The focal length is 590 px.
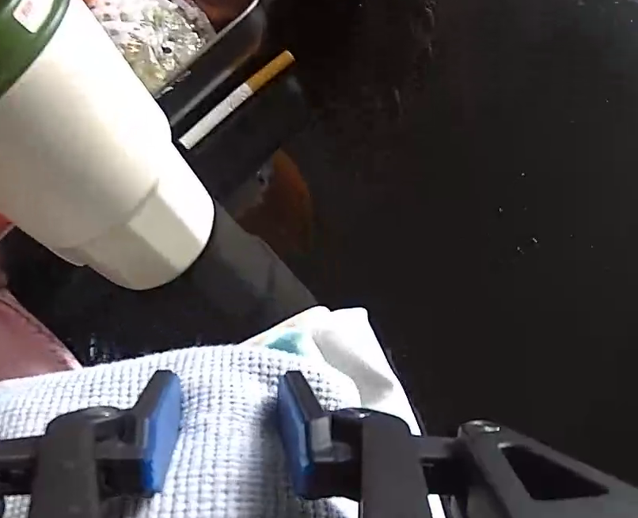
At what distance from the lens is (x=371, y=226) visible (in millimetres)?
249

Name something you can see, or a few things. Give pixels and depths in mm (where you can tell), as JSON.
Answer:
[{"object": "white cloth", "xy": [358, 361]}, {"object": "black glossy table", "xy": [579, 179], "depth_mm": 225}, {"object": "cigarette", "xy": [239, 96], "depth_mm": 316}]

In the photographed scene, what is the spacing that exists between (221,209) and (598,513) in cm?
24.2

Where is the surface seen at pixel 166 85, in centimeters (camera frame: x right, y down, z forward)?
(-7.6, -8.9, 28.3)

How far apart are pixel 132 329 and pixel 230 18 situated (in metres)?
0.18

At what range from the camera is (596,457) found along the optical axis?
17.1 centimetres

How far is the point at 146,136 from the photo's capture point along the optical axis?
21.9cm

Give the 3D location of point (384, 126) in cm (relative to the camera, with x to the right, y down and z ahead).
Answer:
(3.2, -6.3, 27.5)

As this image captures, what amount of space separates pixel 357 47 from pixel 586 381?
213mm

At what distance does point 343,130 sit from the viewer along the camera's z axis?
0.925ft

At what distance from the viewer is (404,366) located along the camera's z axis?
0.700ft

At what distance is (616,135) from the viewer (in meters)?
0.23

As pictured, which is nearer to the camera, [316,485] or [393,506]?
[393,506]

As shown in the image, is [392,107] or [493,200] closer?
[493,200]

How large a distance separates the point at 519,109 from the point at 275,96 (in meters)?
0.13

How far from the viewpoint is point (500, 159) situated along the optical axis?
0.24m

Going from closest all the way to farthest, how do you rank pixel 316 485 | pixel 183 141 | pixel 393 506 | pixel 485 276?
pixel 393 506 < pixel 316 485 < pixel 485 276 < pixel 183 141

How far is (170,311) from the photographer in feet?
0.85
